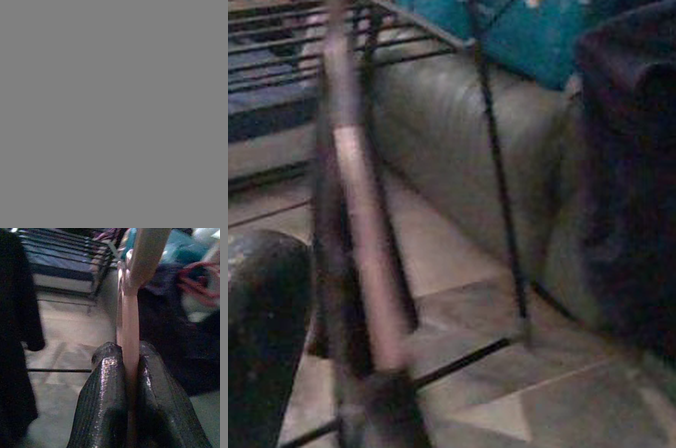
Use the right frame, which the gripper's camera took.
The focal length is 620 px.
### In this image, which is closer: pixel (592, 96) or pixel (615, 426)?
pixel (592, 96)

### Tell which is farther away: pixel (559, 35) or pixel (292, 300).
pixel (559, 35)

### What's the z-distance of pixel (528, 367) from the camera?
roughly 43.0 in

### Please estimate how far pixel (592, 96) lies from pixel (559, 35).
roughly 18.7 in

### What is the depth value of pixel (528, 360)?
roughly 43.7 in

### Is pixel (544, 413) less than 60 in out from the lens? Write 1 for yes and 0 for no.
1

### How far are pixel (528, 360) and pixel (292, 300) from each other?
roughly 41.8 in

